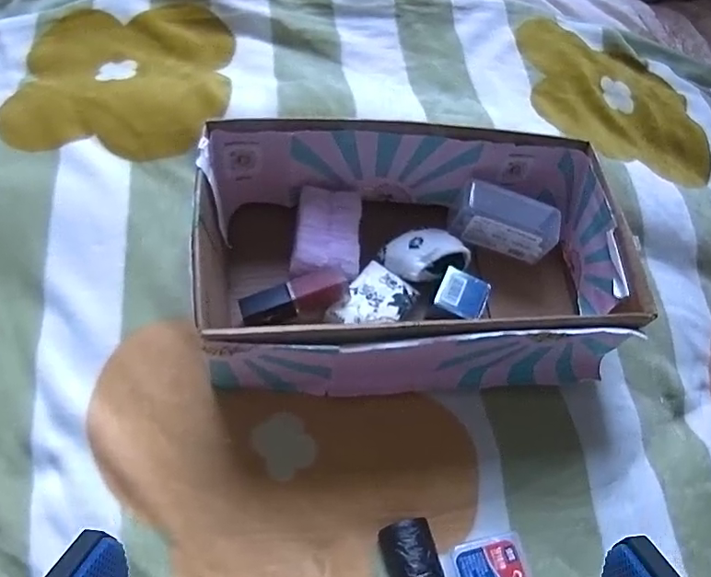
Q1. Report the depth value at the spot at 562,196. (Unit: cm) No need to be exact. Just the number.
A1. 49

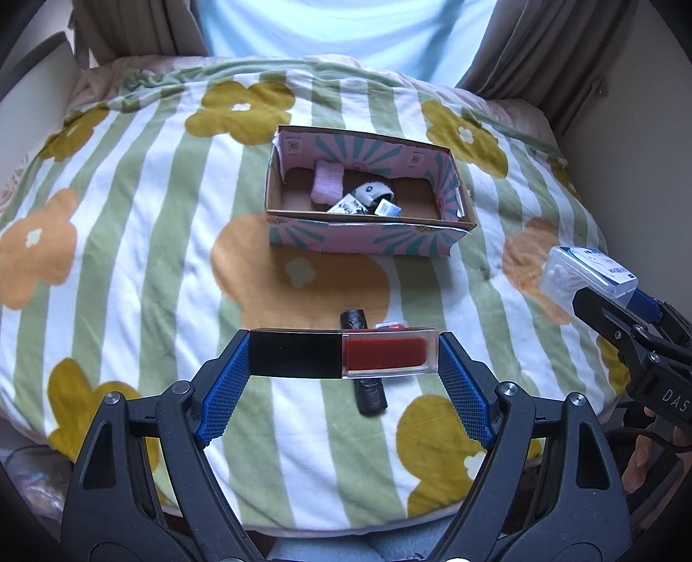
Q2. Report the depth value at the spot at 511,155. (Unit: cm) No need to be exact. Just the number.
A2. 60

